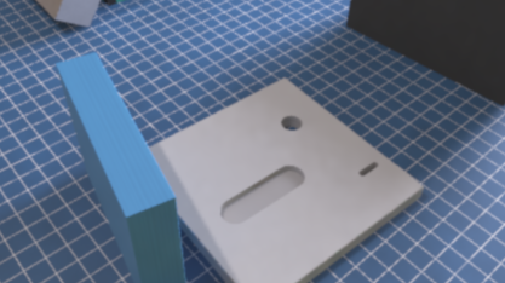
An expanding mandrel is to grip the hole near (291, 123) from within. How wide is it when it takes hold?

about 0.014 meters

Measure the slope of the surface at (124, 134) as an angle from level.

about 0°

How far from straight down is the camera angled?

about 43°

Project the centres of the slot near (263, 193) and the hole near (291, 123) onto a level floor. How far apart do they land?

about 0.062 meters

